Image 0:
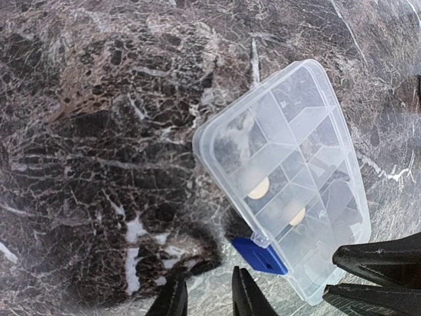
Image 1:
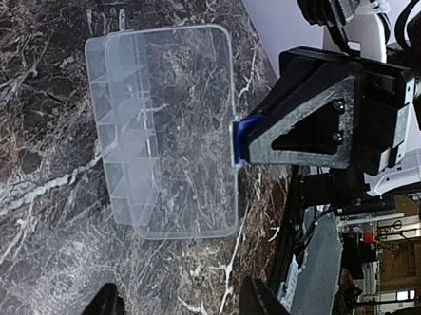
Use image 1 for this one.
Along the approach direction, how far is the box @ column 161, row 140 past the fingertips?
Approximately 3.5 inches.
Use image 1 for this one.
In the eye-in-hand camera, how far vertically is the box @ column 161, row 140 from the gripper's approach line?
0.3 inches up.
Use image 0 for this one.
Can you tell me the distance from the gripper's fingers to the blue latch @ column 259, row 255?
Approximately 1.0 inches.
